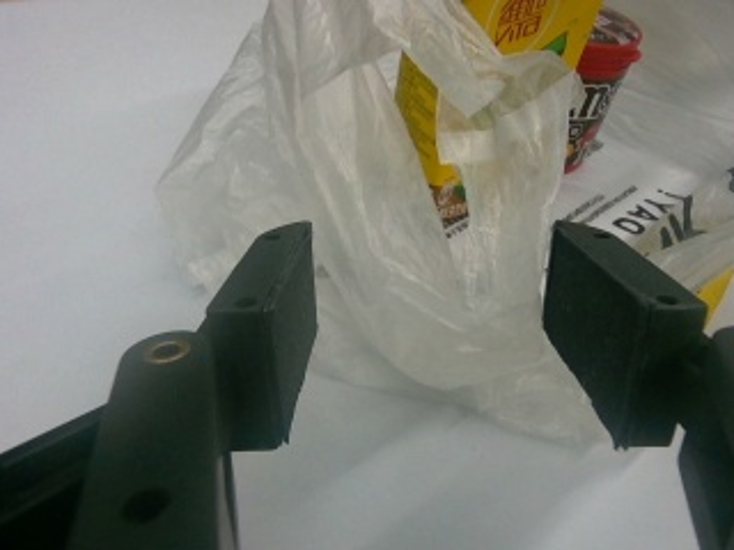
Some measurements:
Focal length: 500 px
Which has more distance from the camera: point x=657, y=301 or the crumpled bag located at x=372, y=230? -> The crumpled bag located at x=372, y=230, it's more distant.
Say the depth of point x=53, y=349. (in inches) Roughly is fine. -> 7 inches, roughly.
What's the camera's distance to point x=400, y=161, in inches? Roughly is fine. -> Roughly 6 inches from the viewpoint.
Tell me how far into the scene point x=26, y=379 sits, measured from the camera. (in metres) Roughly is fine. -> I'd say 0.17 metres.
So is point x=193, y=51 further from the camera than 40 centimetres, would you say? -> No
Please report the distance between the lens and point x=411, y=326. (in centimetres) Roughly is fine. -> 16 centimetres, roughly.
